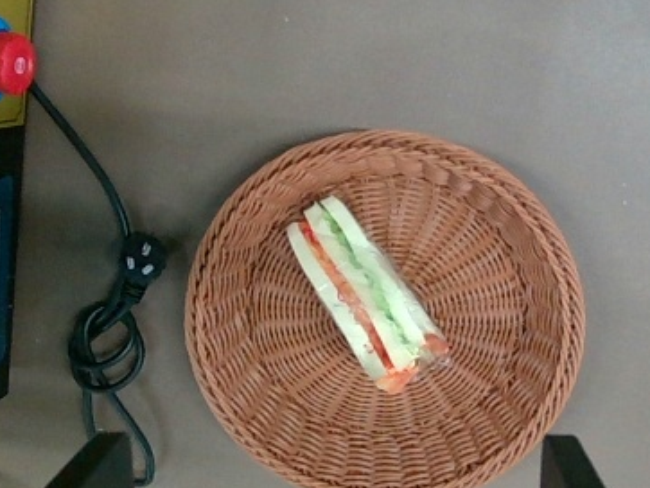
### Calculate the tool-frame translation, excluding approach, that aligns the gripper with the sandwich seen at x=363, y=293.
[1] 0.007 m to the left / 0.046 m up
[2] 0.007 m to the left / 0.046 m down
[2]

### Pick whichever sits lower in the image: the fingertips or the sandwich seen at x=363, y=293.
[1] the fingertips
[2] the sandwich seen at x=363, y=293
[1]

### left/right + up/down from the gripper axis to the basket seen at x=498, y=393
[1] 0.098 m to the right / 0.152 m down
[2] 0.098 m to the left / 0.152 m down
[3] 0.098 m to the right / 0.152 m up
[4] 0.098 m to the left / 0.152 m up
[1]

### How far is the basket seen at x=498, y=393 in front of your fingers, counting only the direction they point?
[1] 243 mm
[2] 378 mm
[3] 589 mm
[2]

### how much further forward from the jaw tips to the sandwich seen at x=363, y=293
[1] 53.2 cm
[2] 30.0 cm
[2]

